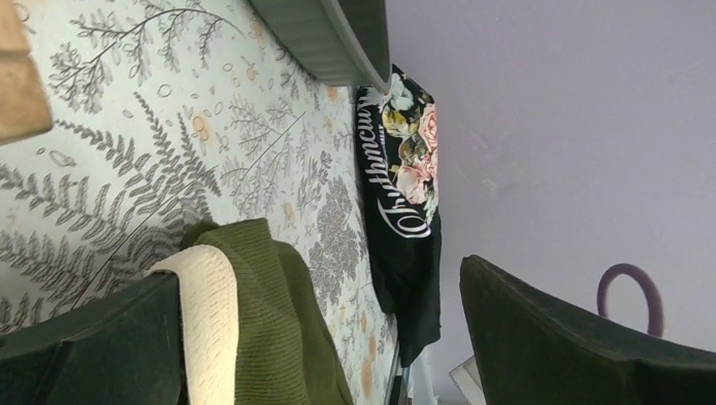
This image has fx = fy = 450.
how far past the spot at pixel x=76, y=194 is the spot at pixel x=567, y=104, depth-wise -> approx. 45.1 cm
I need to know: is the spot at pixel x=25, y=365 over 10 cm from the camera? Answer yes or no. -> no
quick check: the spot at pixel x=212, y=385 or the spot at pixel x=676, y=175 closer to cam? -> the spot at pixel x=212, y=385
Work out how far the spot at pixel x=76, y=194 is from the spot at pixel x=25, y=365. -> approx. 10.6 cm
What's the z-distance of the spot at pixel x=226, y=360 from the camera? -> approx. 14.0 cm
